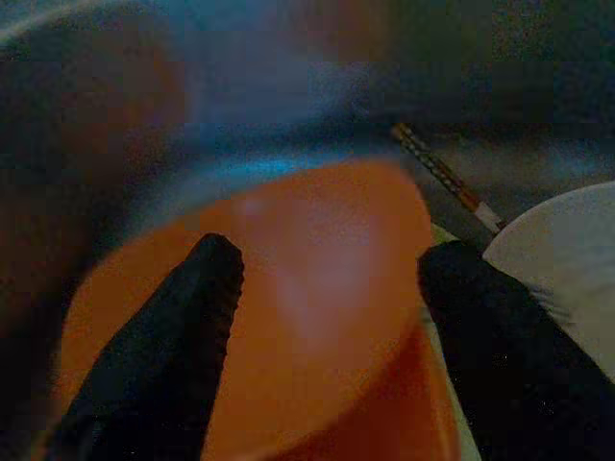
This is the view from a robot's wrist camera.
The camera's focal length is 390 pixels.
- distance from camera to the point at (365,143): 33 centimeters
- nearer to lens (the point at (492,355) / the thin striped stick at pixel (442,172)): The point at (492,355)
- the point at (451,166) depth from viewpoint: 31 centimeters
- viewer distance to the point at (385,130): 32 centimeters
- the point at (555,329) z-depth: 6 centimeters
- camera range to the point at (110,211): 31 centimeters
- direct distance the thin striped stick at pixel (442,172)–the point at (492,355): 26 centimeters
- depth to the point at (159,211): 35 centimeters
